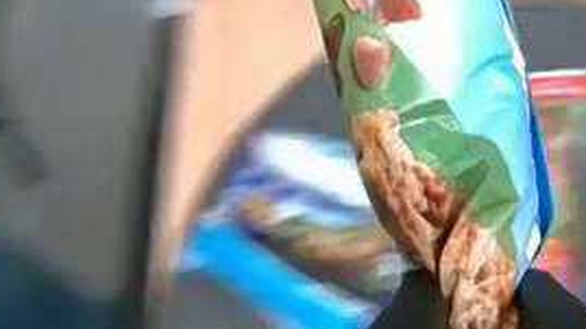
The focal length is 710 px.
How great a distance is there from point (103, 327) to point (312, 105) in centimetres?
19.0

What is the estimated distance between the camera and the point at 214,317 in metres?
0.42

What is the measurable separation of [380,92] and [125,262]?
1.295ft

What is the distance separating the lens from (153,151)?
0.50 m

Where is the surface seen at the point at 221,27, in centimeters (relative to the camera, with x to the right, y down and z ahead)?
(-4.8, -9.6, 50.9)

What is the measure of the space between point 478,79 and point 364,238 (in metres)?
0.27

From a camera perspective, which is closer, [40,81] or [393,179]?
[393,179]

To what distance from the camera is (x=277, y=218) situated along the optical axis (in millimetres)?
393

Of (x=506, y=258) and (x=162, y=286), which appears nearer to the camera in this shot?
(x=506, y=258)

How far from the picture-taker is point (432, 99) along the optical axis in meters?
0.10

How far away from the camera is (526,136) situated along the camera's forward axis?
99 millimetres

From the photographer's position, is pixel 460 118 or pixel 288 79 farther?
pixel 288 79

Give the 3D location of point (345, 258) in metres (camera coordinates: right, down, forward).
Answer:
(0.028, 0.048, 0.365)

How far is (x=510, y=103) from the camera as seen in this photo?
99 millimetres

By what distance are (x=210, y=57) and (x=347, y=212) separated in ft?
0.60

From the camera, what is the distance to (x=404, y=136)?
0.327 ft

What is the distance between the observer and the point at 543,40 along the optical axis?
0.37 meters

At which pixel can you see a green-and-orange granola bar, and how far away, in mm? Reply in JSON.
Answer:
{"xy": [410, 59], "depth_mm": 101}
